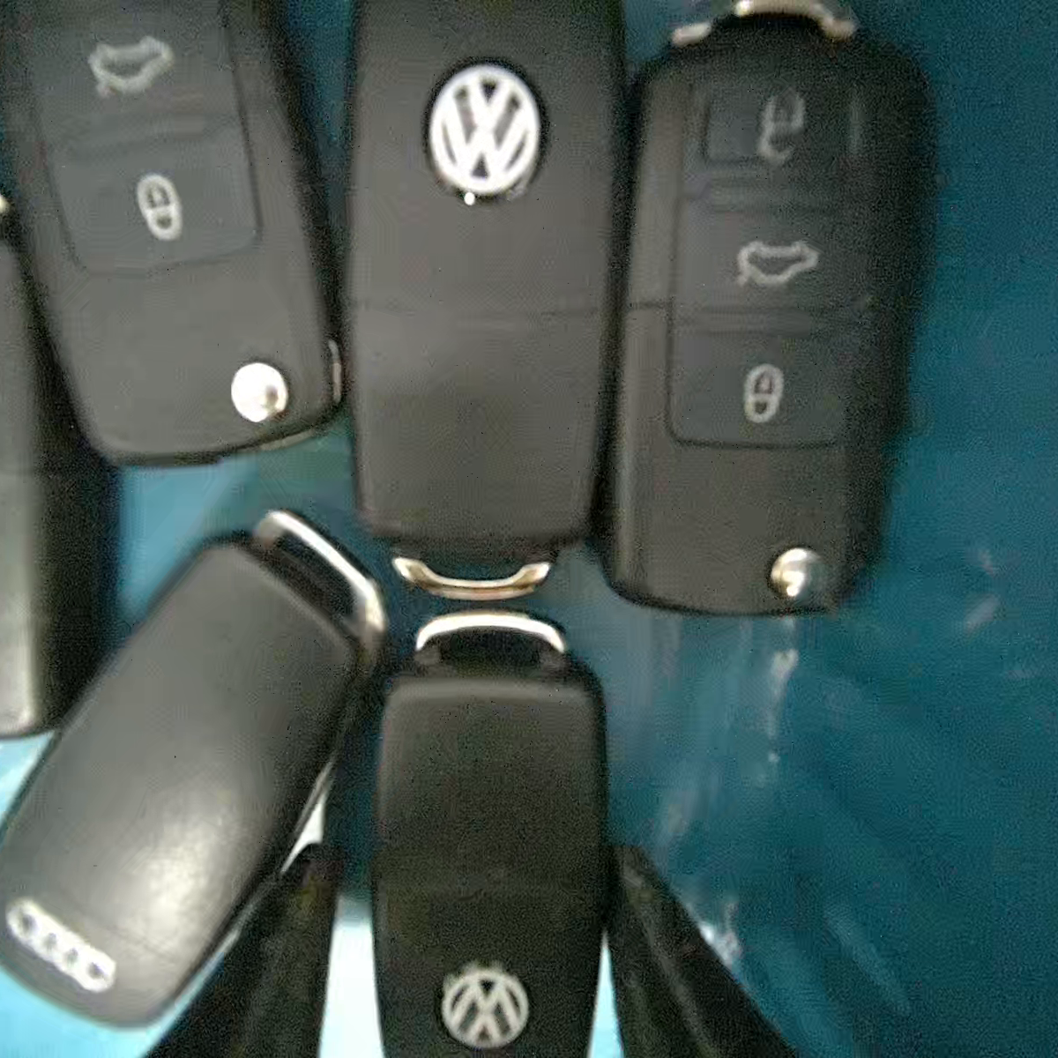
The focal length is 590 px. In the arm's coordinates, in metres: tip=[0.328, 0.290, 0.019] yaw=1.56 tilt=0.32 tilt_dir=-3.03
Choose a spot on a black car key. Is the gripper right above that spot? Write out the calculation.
Black car key: pixel (157, 145)
Spot straight below the gripper: (493, 870)
Gap right in the picture ≈ -0.035 m
Gap up in the picture ≈ 0.093 m
Picture right, in the arm's axes = (cos(yaw), sin(yaw)) = (cos(1.56), sin(1.56)) = (0.011, 1.000)
Picture up, in the arm's axes = (-sin(yaw), cos(yaw)) = (-1.000, 0.011)
Move = gap right * picture right + gap up * picture up = -0.035 * (0.011, 1.000) + 0.093 * (-1.000, 0.011) = (-0.093, -0.034) m
Goal = tip + move = (0.328, 0.290) + (-0.093, -0.034) = (0.235, 0.256) m
Distance to move = sqrt((-0.093)^2 + (-0.034)^2) = 0.099 m
Lined up (within 0.02 m)? 0.099 >= 0.02, so no
